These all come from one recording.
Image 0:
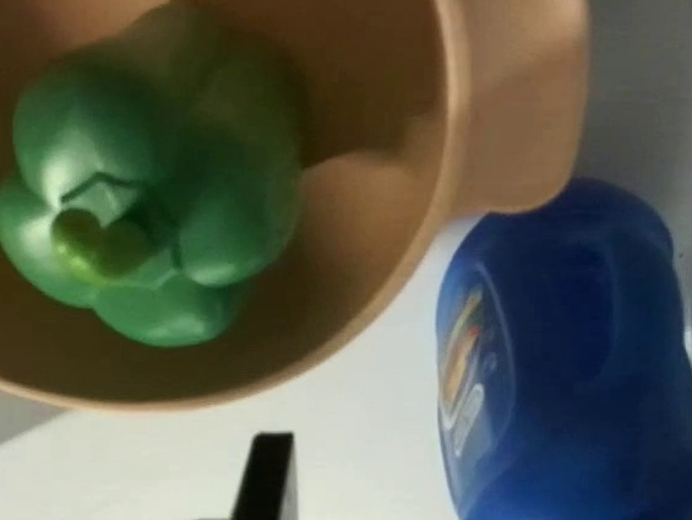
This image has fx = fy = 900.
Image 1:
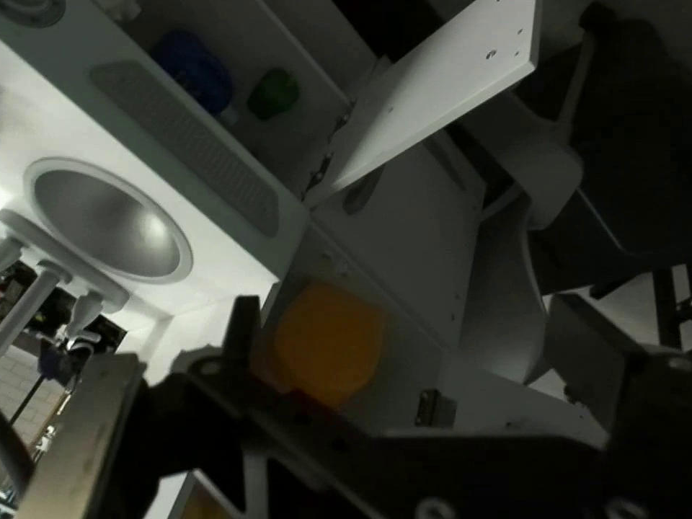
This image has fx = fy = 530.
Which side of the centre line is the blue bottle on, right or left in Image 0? right
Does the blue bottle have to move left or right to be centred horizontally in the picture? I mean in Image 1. right
